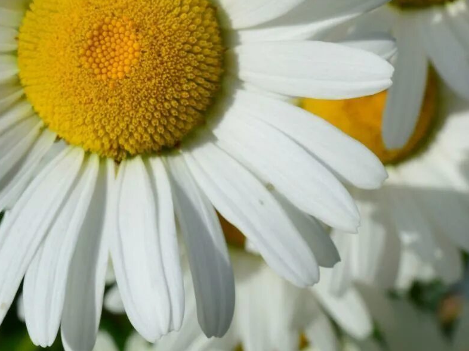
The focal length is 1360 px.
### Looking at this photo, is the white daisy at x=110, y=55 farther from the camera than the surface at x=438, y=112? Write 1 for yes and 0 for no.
0

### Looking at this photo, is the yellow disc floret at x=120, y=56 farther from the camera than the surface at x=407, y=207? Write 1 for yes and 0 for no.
0

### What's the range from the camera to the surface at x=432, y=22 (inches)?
6.4 in

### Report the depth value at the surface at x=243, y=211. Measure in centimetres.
13.5 cm

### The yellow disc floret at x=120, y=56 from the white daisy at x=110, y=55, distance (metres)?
0.001 m

